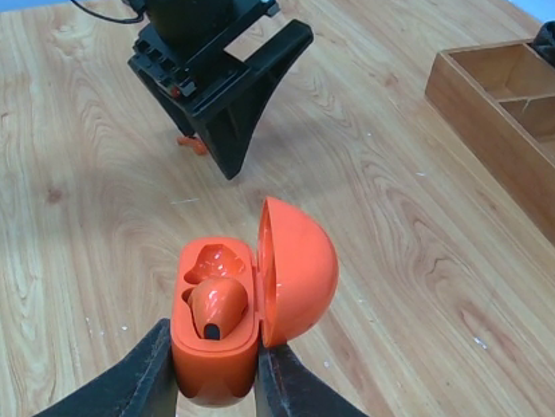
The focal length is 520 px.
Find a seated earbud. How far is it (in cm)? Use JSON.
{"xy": [219, 299], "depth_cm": 11.8}
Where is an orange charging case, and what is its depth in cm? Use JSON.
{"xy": [290, 279], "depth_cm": 11.0}
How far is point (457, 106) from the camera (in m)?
0.469
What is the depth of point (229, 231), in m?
0.397
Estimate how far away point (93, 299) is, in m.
0.354
